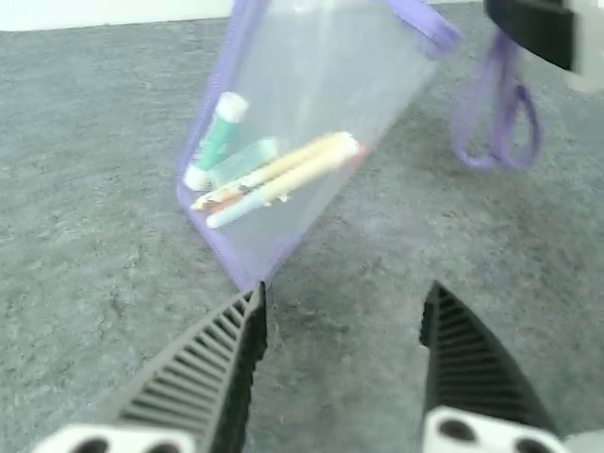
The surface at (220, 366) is 20.3 centimeters above the table.
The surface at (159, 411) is 21.1 centimeters above the table.
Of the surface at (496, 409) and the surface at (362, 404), the surface at (496, 409) is higher.
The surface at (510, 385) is 21.6 centimeters above the table.
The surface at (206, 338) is 19.8 centimeters above the table.
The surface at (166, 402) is 21.0 centimeters above the table.
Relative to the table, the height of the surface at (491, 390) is 21.5 centimeters.
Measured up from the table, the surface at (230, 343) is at 19.8 centimeters.
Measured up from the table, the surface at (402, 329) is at 0.0 centimeters.
